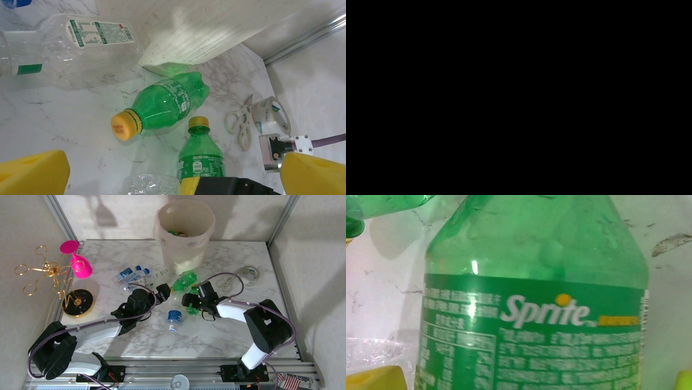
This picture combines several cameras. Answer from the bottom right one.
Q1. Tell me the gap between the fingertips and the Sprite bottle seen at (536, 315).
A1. Approx. 4.5 cm

